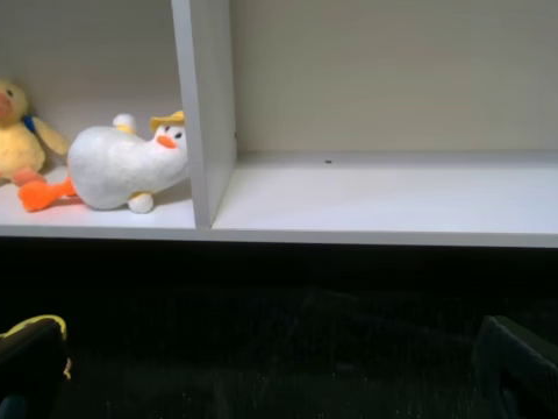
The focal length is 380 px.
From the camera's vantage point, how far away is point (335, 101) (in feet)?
1.54

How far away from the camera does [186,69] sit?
0.26m

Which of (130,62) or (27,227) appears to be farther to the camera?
(130,62)

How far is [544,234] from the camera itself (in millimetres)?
315

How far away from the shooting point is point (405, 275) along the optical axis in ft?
1.33

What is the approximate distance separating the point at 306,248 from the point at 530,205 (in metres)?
0.22

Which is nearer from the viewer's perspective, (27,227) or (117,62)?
(27,227)

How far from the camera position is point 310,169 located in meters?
0.44

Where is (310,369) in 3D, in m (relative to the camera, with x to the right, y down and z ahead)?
(0.025, 0.126, 0.302)

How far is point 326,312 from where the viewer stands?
14.05 inches

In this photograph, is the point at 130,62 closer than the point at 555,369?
No

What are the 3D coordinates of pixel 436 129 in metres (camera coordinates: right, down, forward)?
(0.192, -0.098, 0.486)

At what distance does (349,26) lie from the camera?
0.43m

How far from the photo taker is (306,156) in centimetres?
48.2

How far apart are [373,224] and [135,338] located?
0.751 ft

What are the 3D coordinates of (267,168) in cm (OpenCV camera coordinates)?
(-1.4, -4.8, 44.7)

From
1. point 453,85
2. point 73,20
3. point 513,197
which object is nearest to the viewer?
point 513,197

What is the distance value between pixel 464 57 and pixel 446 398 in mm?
362

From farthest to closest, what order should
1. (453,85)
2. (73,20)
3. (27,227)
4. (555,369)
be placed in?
(453,85), (73,20), (27,227), (555,369)

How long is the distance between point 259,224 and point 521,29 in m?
0.37

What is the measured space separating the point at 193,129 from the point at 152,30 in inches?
7.92

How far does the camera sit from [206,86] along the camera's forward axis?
11.81 inches

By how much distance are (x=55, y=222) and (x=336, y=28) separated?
1.169 ft
